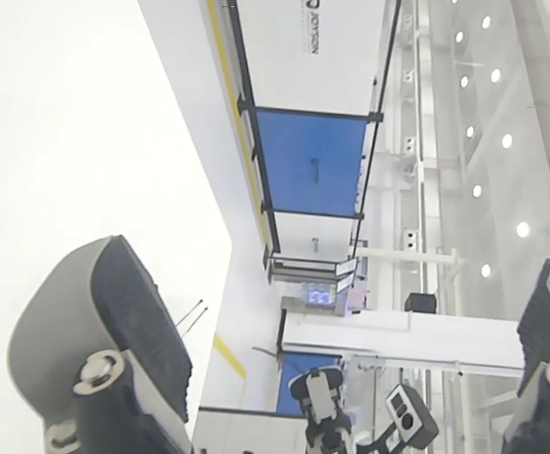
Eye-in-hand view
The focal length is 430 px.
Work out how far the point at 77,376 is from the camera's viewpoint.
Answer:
0.089 m
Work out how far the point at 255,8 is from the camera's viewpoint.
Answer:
2.198 m
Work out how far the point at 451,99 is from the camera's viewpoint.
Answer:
5.652 m
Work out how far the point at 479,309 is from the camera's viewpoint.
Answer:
4.632 m
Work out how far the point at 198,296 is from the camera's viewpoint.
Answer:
0.831 m
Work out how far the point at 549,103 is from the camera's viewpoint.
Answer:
3.991 m
